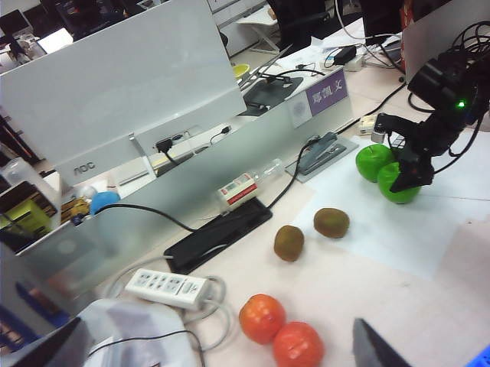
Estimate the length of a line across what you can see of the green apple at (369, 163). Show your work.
Actual span ≈ 7.9 cm
Edges: (360, 174), (385, 146)
Span in pixels = √((385 - 360)² + (174 - 146)²) = 38 px
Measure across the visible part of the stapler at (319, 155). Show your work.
Actual span ≈ 5.3 cm
Edges: (312, 145), (324, 162)
Span in pixels = √((324 - 312)² + (162 - 145)²) = 21 px
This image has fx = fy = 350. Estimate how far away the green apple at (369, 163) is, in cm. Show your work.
Distance = focal length · actual span / span in pixels = 350 · 7.9 / 38 = 72.8 cm
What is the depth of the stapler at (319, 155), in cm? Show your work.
Distance = focal length · actual span / span in pixels = 350 · 5.3 / 21 = 88.3 cm
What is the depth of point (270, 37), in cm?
403.3
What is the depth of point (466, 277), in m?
0.558
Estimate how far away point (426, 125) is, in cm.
59.7
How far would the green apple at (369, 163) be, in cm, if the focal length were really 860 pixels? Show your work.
Distance = focal length · actual span / span in pixels = 860 · 7.9 / 38 = 178.8 cm
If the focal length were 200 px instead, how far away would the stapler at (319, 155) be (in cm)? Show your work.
Distance = focal length · actual span / span in pixels = 200 · 5.3 / 21 = 50.5 cm
